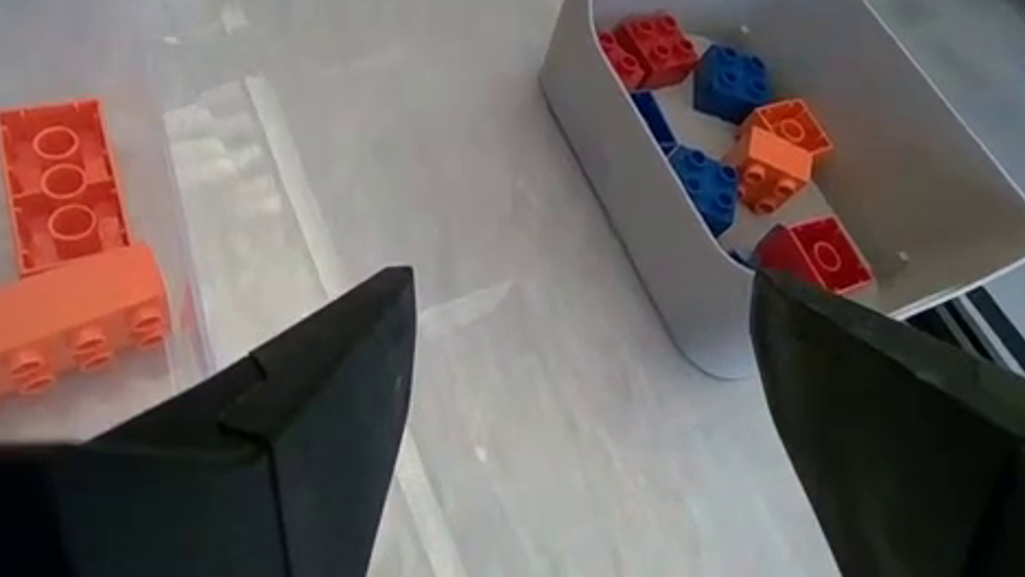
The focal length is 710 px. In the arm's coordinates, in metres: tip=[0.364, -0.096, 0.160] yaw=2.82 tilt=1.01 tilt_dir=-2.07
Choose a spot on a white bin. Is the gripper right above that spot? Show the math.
White bin: at (949, 165)
Spot straight below the gripper: (413, 517)
Offset right in the image: about 0.213 m
Offset up in the image: about 0.140 m
Image right, in the arm's axes = (cos(yaw), sin(yaw)) = (cos(2.82), sin(2.82)) = (-0.949, 0.316)
Image up, in the arm's axes = (-sin(yaw), cos(yaw)) = (-0.316, -0.949)
Move = offset right * image right + offset up * image up = 0.213 * (-0.949, 0.316) + 0.140 * (-0.316, -0.949) = (-0.246, -0.066) m
New position = tip + move = (0.364, -0.096) + (-0.246, -0.066) = (0.118, -0.162) m
Distance to move = sqrt((-0.246)^2 + (-0.066)^2) = 0.255 m
Lined up (within 0.02 m)? 0.255 >= 0.02, so no
